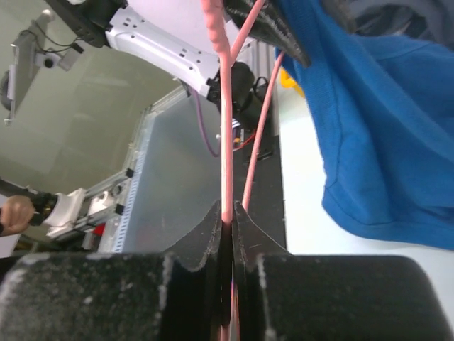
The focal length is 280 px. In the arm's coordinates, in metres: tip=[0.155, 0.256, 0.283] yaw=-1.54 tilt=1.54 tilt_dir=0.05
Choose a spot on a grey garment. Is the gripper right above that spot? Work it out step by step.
Grey garment: pixel (423, 19)
Where the gripper would land: (366, 297)
Gap right in the image: about 0.181 m
Gap up in the image: about 0.295 m
Image right, in the arm's axes = (cos(yaw), sin(yaw)) = (cos(-1.54), sin(-1.54)) = (0.031, -1.000)
Image up, in the arm's axes = (-sin(yaw), cos(yaw)) = (1.000, 0.031)
Move = gap right * image right + gap up * image up = 0.181 * (0.031, -1.000) + 0.295 * (1.000, 0.031) = (0.301, -0.172) m
New position = tip + move = (0.155, 0.256) + (0.301, -0.172) = (0.456, 0.084) m
Length of the move = sqrt(0.301^2 + (-0.172)^2) = 0.347 m
Lined up (within 0.02 m)? 0.347 >= 0.02, so no
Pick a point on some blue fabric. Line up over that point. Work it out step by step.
Blue fabric: pixel (379, 92)
Where the gripper would land: (366, 297)
Gap right in the image: about 0.092 m
Gap up in the image: about 0.100 m
Image right, in the arm's axes = (cos(yaw), sin(yaw)) = (cos(-1.54), sin(-1.54)) = (0.031, -1.000)
Image up, in the arm's axes = (-sin(yaw), cos(yaw)) = (1.000, 0.031)
Move = gap right * image right + gap up * image up = 0.092 * (0.031, -1.000) + 0.100 * (1.000, 0.031) = (0.103, -0.089) m
New position = tip + move = (0.155, 0.256) + (0.103, -0.089) = (0.258, 0.167) m
Length of the move = sqrt(0.103^2 + (-0.089)^2) = 0.136 m
Already lined up (within 0.02 m)? 0.136 >= 0.02, so no
